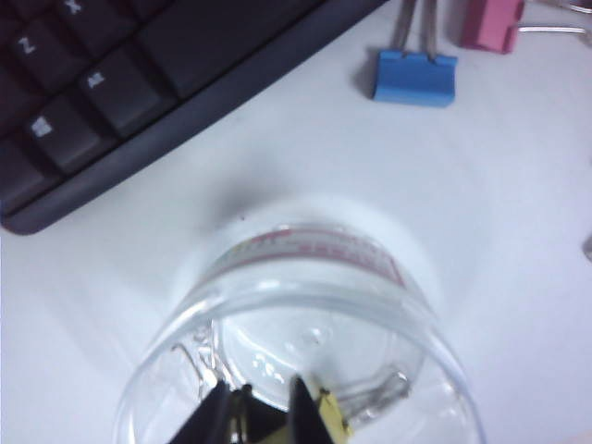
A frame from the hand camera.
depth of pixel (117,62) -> Its depth is about 119 millimeters.
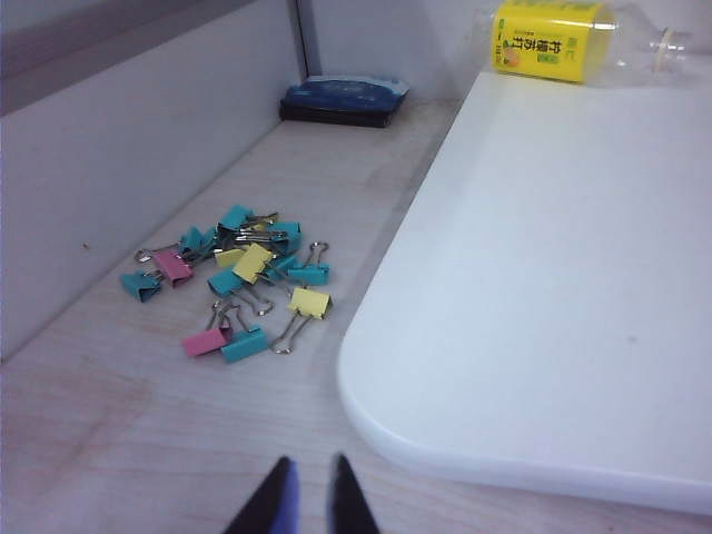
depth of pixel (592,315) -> Its depth is about 224 millimeters.
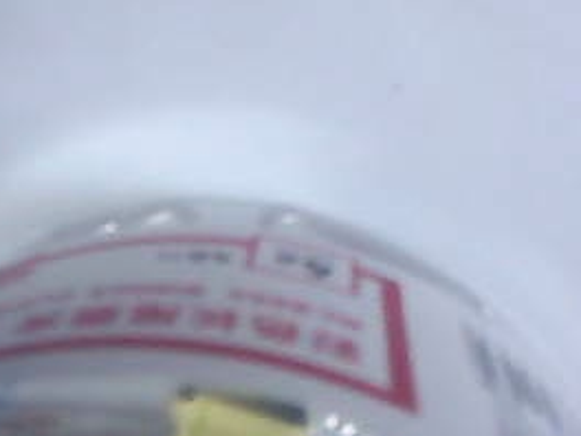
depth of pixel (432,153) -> Its depth is about 107 millimeters.
